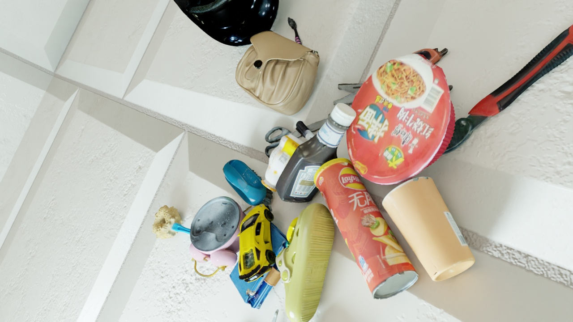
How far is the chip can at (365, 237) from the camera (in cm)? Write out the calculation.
Edges: (330, 160), (398, 293)
True size parallel to the image plane ≈ 22.6 cm
Apparent size = √((398 − 330)² + (293 − 160)²) = 149 px
Focal length ≈ 410 px
Depth = focal length × true size / apparent size = 410 × 22.6 / 149 = 62.2 cm
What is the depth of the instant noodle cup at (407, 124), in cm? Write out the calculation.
Edges: (400, 57), (400, 182)
True size parallel to the image plane ≈ 18.8 cm
Apparent size = 182 − 57 = 125 px
Depth = focal length × true size / apparent size = 410 × 18.8 / 125 = 61.7 cm
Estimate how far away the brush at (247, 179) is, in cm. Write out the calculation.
Edges: (228, 161), (268, 206)
True size parallel to the image plane ≈ 12.1 cm
Apparent size = √((268 − 228)² + (206 − 161)²) = 60 px
Depth = focal length × true size / apparent size = 410 × 12.1 / 60 = 82.7 cm
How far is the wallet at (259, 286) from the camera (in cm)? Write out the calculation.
Edges: (282, 232), (241, 296)
True size parallel to the image plane ≈ 13.9 cm
Apparent size = √((282 − 241)² + (296 − 232)²) = 76 px
Depth = focal length × true size / apparent size = 410 × 13.9 / 76 = 75.0 cm
